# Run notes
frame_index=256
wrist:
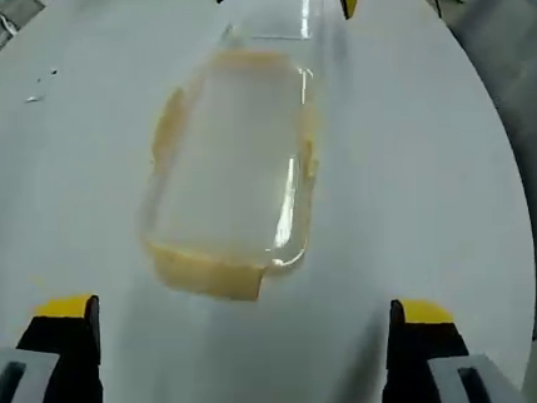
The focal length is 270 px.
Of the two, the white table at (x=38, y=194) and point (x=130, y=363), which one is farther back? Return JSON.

{"estimate": "white table at (x=38, y=194)"}

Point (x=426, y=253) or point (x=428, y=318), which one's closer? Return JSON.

{"estimate": "point (x=428, y=318)"}

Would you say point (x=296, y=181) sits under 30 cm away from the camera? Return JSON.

{"estimate": true}

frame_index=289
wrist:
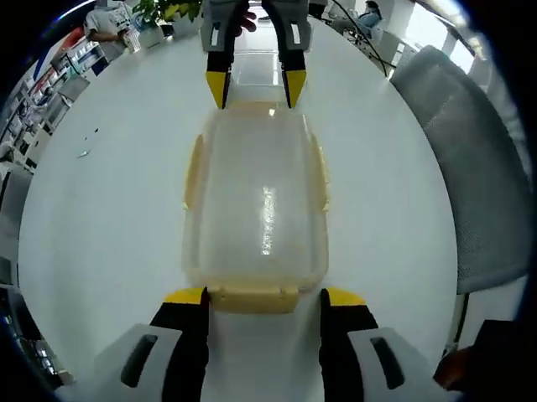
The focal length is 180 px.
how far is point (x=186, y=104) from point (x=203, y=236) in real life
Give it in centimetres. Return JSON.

{"estimate_cm": 18.4}

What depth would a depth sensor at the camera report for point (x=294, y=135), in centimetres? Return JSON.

{"estimate_cm": 16.6}

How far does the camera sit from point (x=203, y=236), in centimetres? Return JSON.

{"estimate_cm": 13.0}

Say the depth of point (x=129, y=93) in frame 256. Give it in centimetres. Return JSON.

{"estimate_cm": 22.0}

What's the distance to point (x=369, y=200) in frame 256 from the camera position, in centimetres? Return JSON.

{"estimate_cm": 16.7}

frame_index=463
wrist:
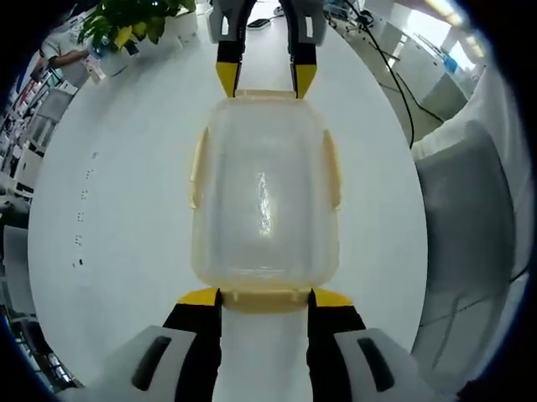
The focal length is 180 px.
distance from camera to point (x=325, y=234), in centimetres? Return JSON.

{"estimate_cm": 18.5}

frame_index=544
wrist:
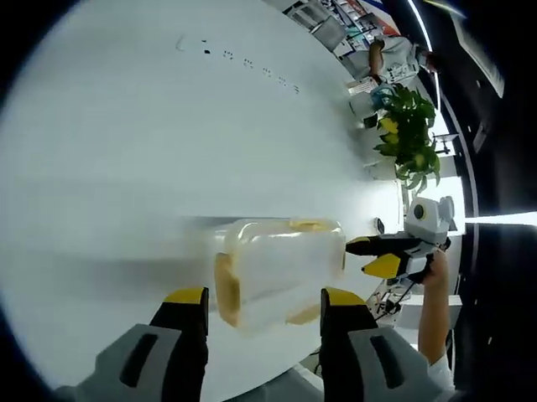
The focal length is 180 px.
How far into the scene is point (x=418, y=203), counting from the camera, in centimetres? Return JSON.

{"estimate_cm": 20.4}

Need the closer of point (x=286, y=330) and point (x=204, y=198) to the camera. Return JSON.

{"estimate": "point (x=204, y=198)"}

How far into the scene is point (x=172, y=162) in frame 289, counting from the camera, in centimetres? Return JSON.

{"estimate_cm": 15.9}

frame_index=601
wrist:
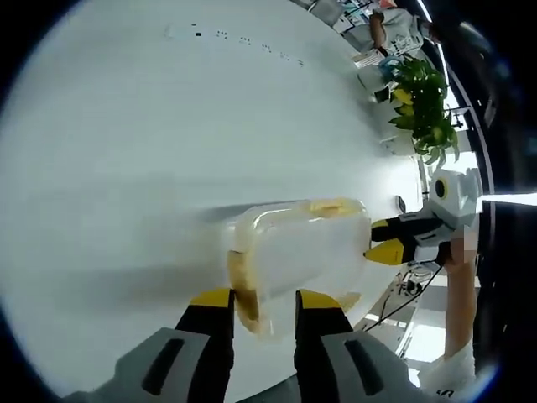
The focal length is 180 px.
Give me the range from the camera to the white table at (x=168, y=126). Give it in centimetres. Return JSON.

{"estimate_cm": 14.0}

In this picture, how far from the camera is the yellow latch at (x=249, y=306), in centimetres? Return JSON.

{"estimate_cm": 10.1}

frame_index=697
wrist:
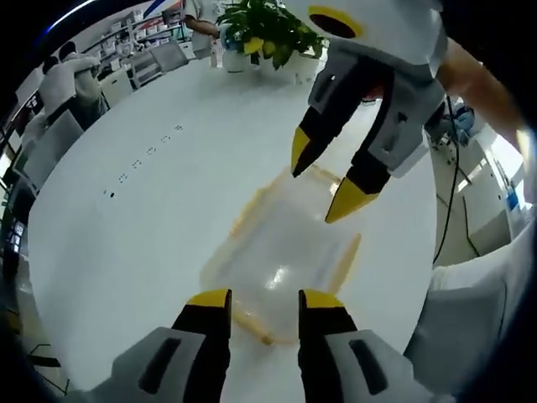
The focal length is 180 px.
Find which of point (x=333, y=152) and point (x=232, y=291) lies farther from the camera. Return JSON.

{"estimate": "point (x=333, y=152)"}

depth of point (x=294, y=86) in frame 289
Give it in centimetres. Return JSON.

{"estimate_cm": 14.4}

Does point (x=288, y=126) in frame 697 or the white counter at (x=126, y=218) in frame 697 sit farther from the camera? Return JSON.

{"estimate": "point (x=288, y=126) in frame 697"}

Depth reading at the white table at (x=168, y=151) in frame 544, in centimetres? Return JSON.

{"estimate_cm": 15.8}

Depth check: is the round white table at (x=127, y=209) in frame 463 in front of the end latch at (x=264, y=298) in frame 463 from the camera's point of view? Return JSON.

{"estimate": false}

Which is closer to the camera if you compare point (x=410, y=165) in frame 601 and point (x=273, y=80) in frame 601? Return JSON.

{"estimate": "point (x=273, y=80) in frame 601"}

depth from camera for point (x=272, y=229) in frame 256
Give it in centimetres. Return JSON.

{"estimate_cm": 16.1}

